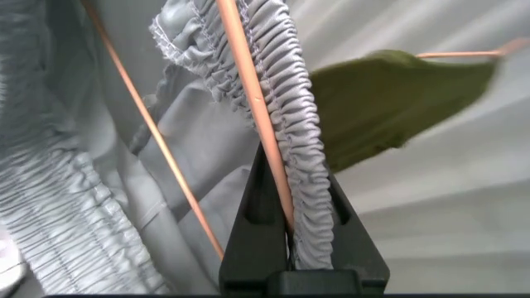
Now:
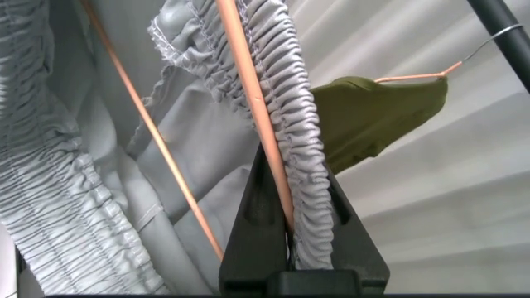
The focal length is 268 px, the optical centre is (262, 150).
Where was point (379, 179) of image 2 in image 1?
[396, 170]
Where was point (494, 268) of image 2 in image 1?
[513, 271]
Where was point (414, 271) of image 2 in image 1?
[424, 267]
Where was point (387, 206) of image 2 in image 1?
[402, 199]
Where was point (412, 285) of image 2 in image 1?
[421, 281]
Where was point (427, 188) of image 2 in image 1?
[447, 183]
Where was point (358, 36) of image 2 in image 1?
[385, 16]
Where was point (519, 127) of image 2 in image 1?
out of view
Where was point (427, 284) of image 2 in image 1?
[437, 281]
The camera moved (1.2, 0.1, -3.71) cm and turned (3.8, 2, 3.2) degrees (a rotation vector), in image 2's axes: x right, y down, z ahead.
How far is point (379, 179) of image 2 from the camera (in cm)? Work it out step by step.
In image 1: (396, 170)
Lens distortion: small
With the camera's turn undone = (396, 170) rotated by (-3.8, -2, -3.2) degrees = (387, 180)
Shift in x = 387 - 379 = 8 px, too small to triangulate
Depth by eye ~ 103.3 cm
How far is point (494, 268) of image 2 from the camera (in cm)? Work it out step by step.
In image 1: (513, 271)
Lens distortion: too large to triangulate
Depth by eye ~ 78.7 cm
